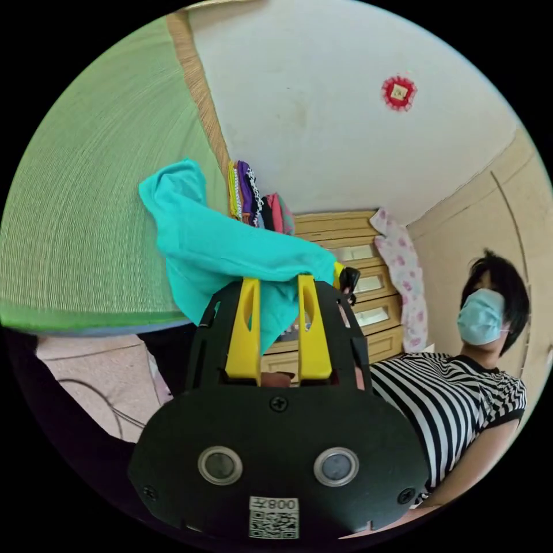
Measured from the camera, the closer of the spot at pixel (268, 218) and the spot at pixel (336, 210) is the spot at pixel (268, 218).
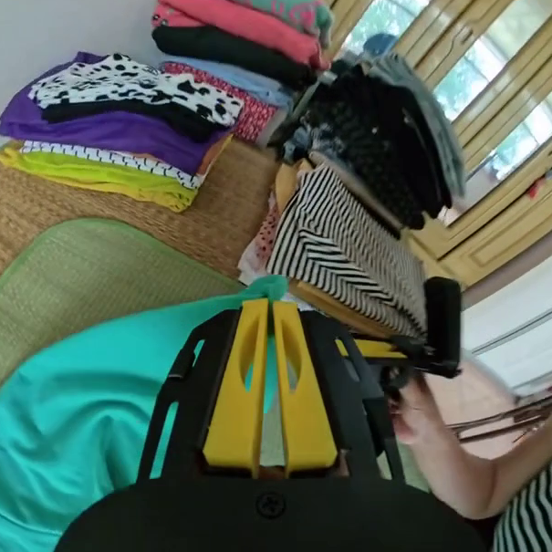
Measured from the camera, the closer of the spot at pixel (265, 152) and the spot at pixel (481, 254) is the spot at pixel (265, 152).
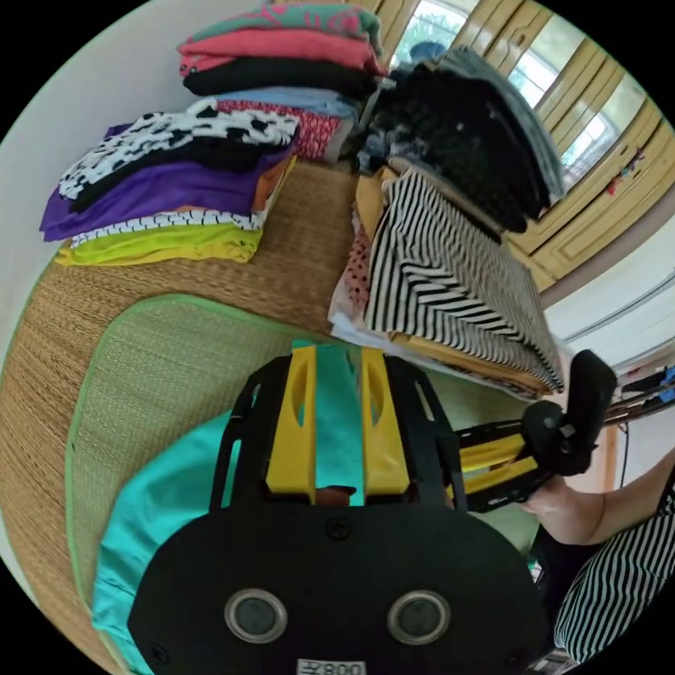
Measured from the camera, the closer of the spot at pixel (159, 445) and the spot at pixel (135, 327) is the spot at pixel (159, 445).
